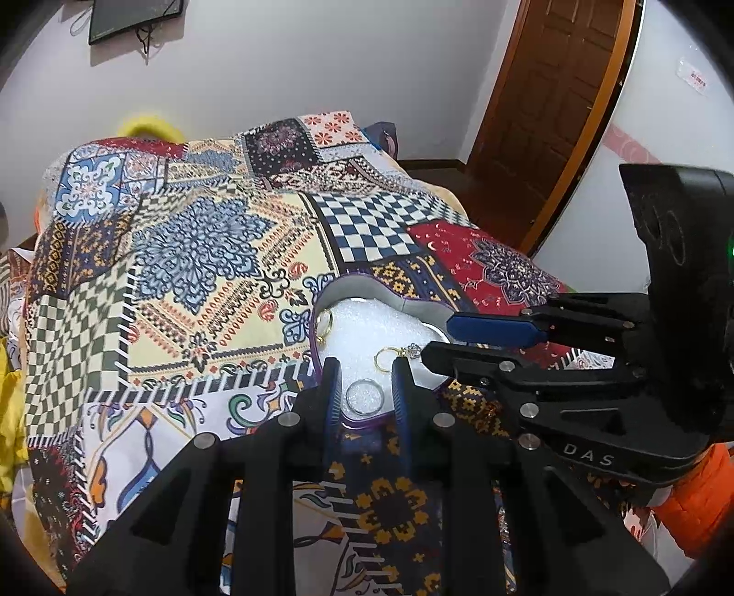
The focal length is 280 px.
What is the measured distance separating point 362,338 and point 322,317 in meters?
0.029

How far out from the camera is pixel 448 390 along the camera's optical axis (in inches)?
7.12

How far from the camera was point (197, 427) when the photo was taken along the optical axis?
0.129m

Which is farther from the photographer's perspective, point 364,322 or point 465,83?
point 465,83

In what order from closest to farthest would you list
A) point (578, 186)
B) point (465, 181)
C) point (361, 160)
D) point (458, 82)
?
1. point (361, 160)
2. point (578, 186)
3. point (458, 82)
4. point (465, 181)

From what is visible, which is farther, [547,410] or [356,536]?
[356,536]

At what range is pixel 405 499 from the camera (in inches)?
5.13

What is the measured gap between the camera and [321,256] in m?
0.229

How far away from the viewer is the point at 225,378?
15.4 cm

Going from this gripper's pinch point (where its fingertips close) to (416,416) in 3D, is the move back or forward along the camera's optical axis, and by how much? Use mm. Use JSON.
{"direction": "back", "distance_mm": 46}

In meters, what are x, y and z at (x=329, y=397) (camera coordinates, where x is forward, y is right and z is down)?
(0.093, -0.014, 0.036)

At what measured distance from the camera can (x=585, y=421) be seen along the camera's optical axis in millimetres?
71

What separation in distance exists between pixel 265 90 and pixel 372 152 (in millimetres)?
848

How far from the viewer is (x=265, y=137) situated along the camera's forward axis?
541 mm

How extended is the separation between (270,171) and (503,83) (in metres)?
1.864

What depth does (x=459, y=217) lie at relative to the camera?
38.9 centimetres

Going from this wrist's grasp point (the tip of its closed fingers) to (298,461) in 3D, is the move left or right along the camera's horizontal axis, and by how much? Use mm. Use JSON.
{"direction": "left", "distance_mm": 19}

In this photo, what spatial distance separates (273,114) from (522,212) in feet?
5.248

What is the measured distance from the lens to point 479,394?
0.580 ft

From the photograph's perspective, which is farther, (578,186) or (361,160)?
(578,186)

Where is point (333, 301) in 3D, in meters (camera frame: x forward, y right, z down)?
(0.189, -0.023, 0.004)

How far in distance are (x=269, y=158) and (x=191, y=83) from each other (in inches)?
31.62

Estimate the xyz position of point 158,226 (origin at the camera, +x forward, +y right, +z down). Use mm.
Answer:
(212, -204, -67)

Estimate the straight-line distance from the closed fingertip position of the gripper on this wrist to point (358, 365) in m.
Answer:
0.038

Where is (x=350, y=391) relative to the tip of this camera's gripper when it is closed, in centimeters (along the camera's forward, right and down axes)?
(2.2, -1.0, 1.9)

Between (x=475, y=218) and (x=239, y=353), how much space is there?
5.503 ft

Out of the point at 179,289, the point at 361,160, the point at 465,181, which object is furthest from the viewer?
the point at 465,181
